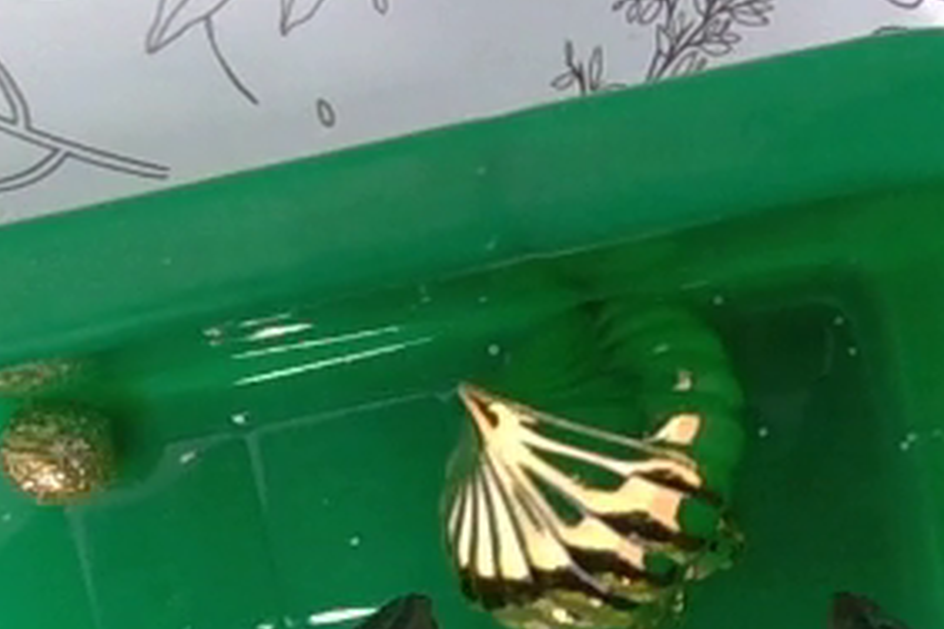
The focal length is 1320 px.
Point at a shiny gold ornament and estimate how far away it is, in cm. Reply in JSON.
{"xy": [58, 453], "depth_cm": 16.2}
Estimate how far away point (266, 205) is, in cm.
10.6
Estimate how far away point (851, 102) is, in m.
0.10
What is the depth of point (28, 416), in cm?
16.3
